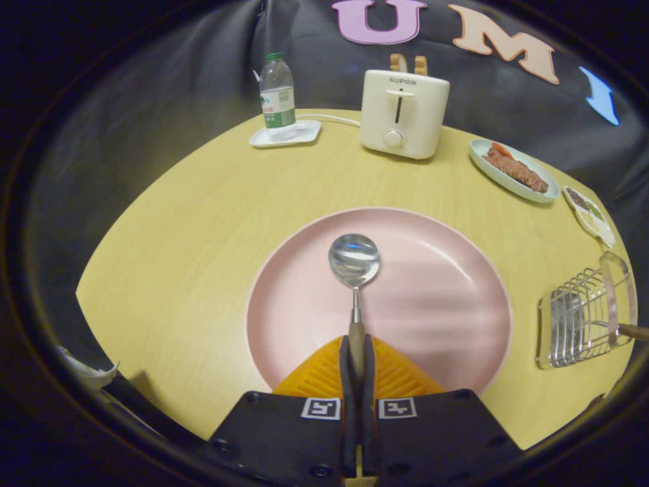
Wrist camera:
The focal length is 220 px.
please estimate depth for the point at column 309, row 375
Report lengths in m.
0.09 meters

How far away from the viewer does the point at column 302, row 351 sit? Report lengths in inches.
6 inches

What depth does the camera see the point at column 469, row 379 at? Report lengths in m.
0.11 meters

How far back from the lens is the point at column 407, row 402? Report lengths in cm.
6 centimeters

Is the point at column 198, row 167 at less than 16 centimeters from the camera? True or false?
False

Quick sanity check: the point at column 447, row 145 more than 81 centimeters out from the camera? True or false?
False

